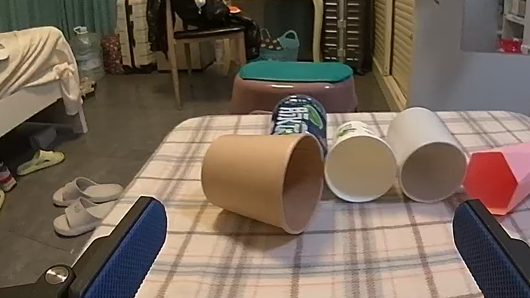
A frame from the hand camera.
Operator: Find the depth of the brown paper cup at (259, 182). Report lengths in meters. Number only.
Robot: 0.271
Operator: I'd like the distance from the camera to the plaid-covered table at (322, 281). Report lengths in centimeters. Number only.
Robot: 24.4
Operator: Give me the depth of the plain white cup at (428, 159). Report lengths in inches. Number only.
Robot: 12.6
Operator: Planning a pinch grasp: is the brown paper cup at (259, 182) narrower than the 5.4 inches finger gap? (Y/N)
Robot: Y
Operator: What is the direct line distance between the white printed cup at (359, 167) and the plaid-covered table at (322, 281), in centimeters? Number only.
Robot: 12.3
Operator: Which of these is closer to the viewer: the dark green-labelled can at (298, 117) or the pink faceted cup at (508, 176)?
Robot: pink faceted cup
